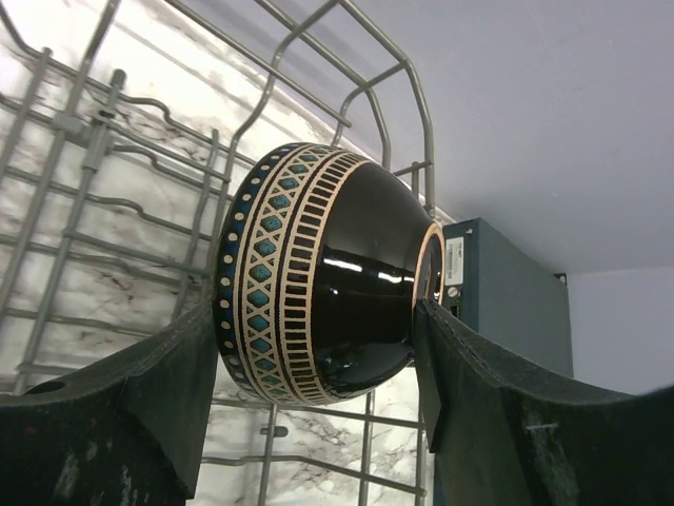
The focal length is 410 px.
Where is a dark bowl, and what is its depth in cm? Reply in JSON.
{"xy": [331, 252], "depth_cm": 12.2}
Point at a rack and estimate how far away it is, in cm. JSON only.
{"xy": [95, 127], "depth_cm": 20.2}
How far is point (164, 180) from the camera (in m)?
0.23
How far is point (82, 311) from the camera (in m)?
0.19
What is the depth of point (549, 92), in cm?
28.5
